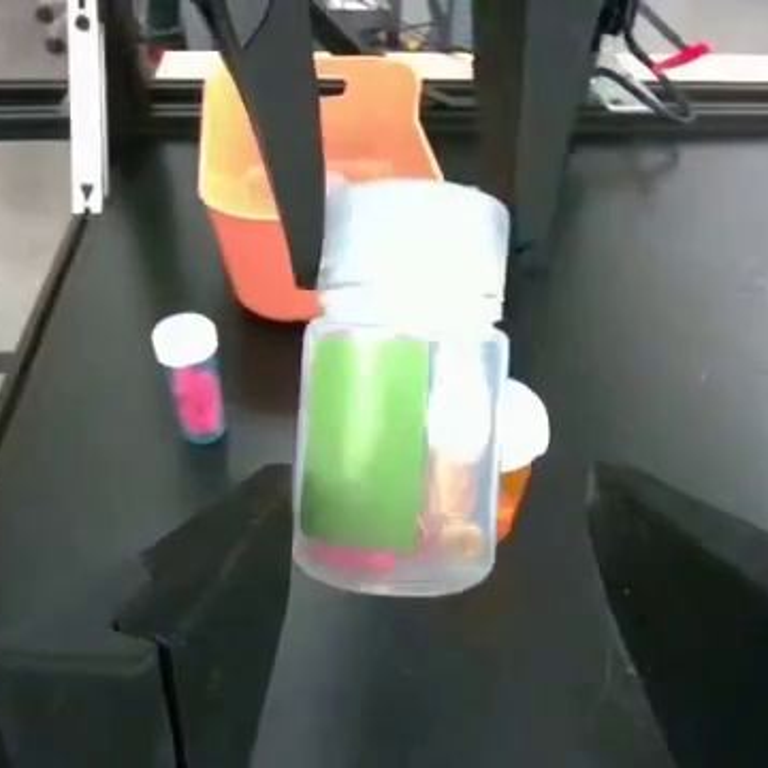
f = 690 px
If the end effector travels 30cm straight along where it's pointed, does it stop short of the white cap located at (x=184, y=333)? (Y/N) N
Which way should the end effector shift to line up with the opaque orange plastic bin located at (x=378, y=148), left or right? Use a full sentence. To center on the opaque orange plastic bin located at (x=378, y=148), the arm must translate left.
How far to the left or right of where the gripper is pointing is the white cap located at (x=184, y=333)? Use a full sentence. Measured sideways from the fingers, the position of the white cap located at (x=184, y=333) is 9.9cm left.
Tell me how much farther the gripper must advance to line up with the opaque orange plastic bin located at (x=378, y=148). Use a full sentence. Counting only the direction the gripper points, the opaque orange plastic bin located at (x=378, y=148) is ahead of the jaw tips by 44.1cm.
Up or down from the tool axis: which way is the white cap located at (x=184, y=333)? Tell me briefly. It's down in the gripper's frame.
